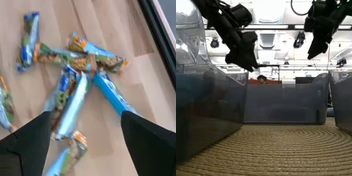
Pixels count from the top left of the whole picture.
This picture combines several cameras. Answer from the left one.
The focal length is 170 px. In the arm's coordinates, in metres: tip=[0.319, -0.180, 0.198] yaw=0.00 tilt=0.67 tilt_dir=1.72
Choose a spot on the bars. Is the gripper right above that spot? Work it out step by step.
Bars: pixel (72, 87)
Spot straight below the gripper: (92, 134)
Offset right in the image ≈ -0.034 m
Offset up in the image ≈ 0.083 m
Image right, in the arm's axes = (cos(yaw), sin(yaw)) = (cos(0.00), sin(0.00)) = (1.000, 0.000)
Image up, in the arm's axes = (-sin(yaw), cos(yaw)) = (0.000, 1.000)
Move = offset right * image right + offset up * image up = -0.034 * (1.000, 0.000) + 0.083 * (0.000, 1.000) = (-0.034, 0.083) m
Goal = tip + move = (0.319, -0.180) + (-0.034, 0.083) = (0.285, -0.097) m
Distance to move = sqrt((-0.034)^2 + 0.083^2) = 0.090 m
Lined up (within 0.02 m)? 0.090 >= 0.02, so no
